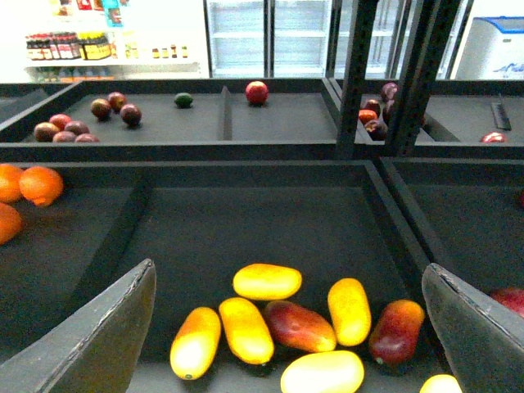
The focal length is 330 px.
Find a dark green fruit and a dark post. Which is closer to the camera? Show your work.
Dark green fruit: at (184, 100), depth ≈ 146.9 cm
Dark post: at (360, 74), depth ≈ 78.6 cm
Comparison: 78.6 < 146.9
Answer: dark post
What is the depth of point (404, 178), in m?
0.90
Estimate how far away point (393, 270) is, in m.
0.65
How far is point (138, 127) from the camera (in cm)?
128.7
